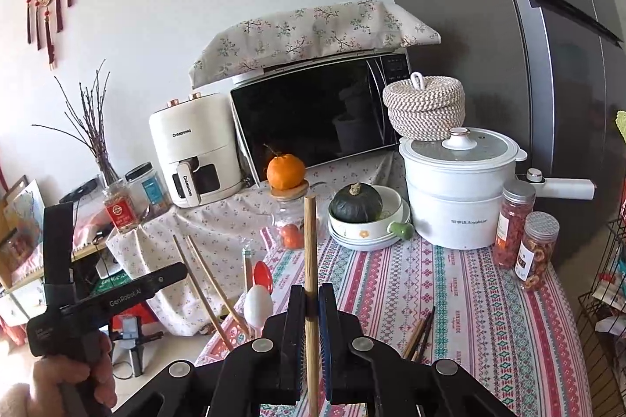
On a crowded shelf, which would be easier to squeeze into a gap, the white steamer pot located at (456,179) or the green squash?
the green squash
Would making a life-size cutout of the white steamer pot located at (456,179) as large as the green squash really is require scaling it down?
yes
